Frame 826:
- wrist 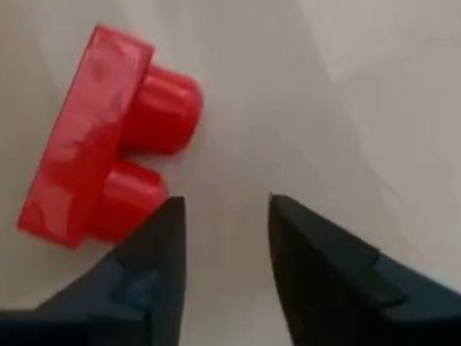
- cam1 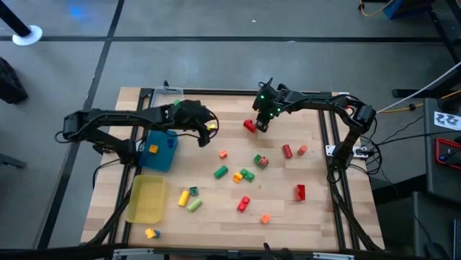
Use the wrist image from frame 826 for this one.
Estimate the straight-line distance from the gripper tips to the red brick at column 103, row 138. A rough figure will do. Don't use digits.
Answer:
Forty-one millimetres.
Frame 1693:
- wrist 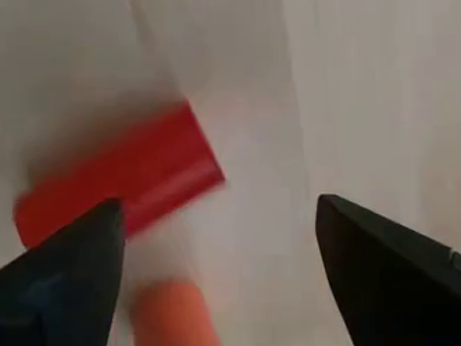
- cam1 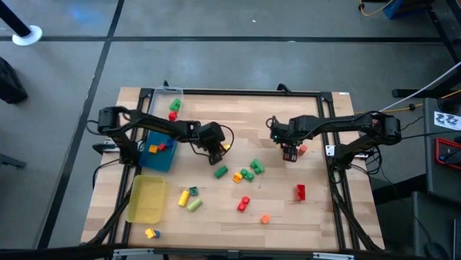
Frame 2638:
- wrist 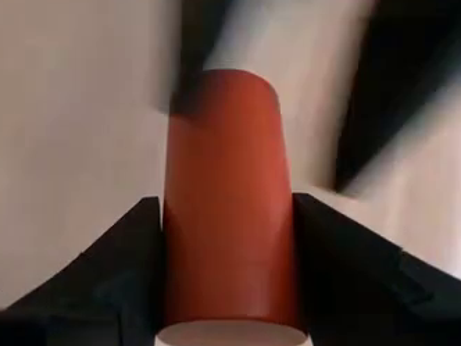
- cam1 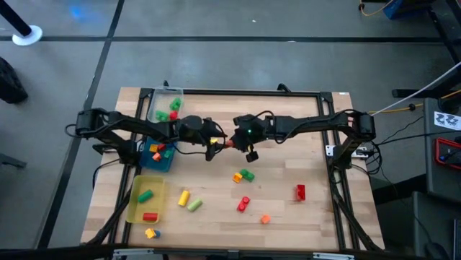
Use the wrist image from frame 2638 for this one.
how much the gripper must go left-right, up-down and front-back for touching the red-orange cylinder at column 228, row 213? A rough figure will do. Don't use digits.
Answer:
Right: zero millimetres, up: eleven millimetres, back: eighteen millimetres.
